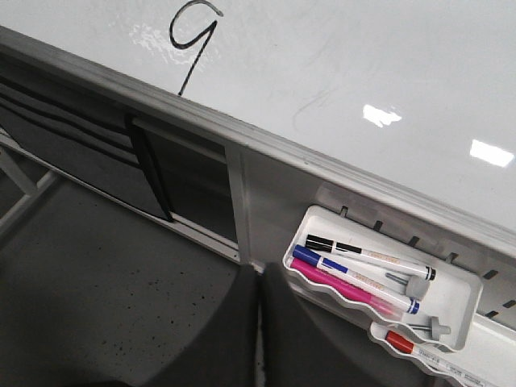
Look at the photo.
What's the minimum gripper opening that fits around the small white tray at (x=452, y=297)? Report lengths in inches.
I'd put it at 3.4in.

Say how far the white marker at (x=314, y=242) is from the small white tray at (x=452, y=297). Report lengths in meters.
Around 0.153m.

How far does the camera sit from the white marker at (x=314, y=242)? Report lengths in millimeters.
Depth: 449mm.

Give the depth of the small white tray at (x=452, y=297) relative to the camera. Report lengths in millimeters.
The small white tray at (x=452, y=297) sits about 417mm away.

